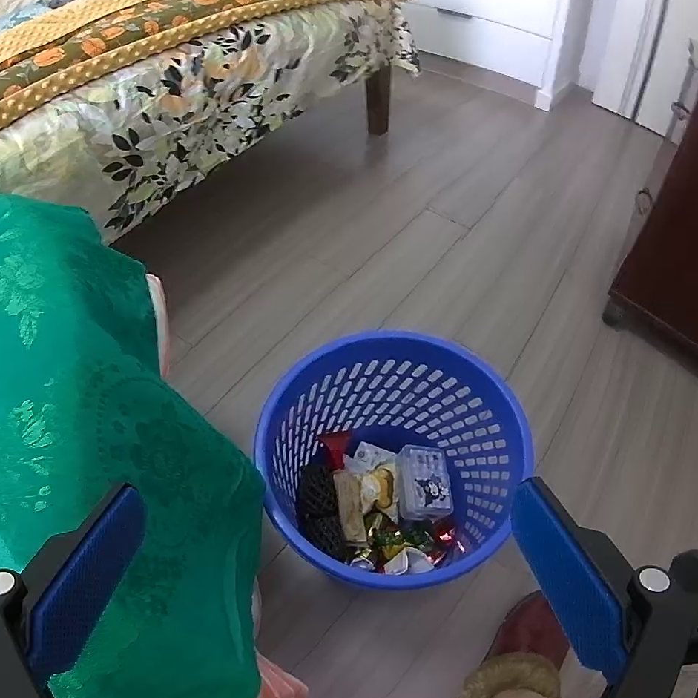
Along the camera's viewing axis, the small box is 54.4 centimeters out.
Relative to the camera, the bed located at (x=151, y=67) sits at a depth of 55.3 centimeters.
The true width of the small box is 7.1 centimeters.
Straight-line distance, the bed to the small box located at (x=424, y=480): 71.7 centimeters.
